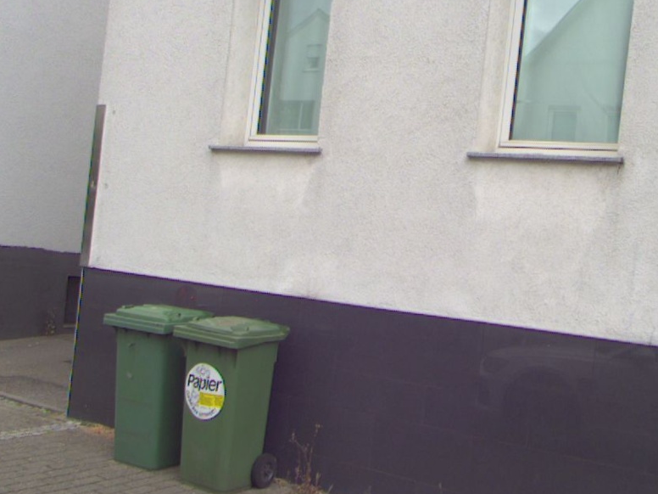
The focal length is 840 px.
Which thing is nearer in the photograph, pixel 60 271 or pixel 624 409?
pixel 624 409

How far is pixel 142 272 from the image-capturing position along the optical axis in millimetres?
5805

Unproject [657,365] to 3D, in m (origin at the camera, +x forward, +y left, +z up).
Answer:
(3.85, -1.56, -0.54)

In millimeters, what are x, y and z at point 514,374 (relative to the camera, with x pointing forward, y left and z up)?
(4239, -956, -632)

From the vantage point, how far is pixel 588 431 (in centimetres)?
404

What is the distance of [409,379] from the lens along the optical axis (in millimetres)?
4564

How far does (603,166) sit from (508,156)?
0.69 m

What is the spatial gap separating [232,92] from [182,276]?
1216mm

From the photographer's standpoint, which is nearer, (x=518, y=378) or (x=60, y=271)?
(x=518, y=378)

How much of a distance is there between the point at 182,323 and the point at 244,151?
112 cm

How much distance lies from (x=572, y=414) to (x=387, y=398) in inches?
41.2

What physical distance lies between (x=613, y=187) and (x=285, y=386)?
86.5 inches

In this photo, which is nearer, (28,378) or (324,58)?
(324,58)

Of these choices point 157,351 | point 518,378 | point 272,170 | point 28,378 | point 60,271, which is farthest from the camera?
point 60,271

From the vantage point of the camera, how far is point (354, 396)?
475 centimetres

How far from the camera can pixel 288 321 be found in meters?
5.06

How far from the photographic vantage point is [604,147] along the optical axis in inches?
171

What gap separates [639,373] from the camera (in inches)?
154

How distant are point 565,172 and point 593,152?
285 millimetres

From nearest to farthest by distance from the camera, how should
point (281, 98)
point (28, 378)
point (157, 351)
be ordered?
point (157, 351), point (281, 98), point (28, 378)

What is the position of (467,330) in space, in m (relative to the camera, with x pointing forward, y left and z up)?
(4.42, -0.74, -0.43)

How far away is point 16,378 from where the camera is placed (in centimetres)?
740

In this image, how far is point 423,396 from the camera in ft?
14.8
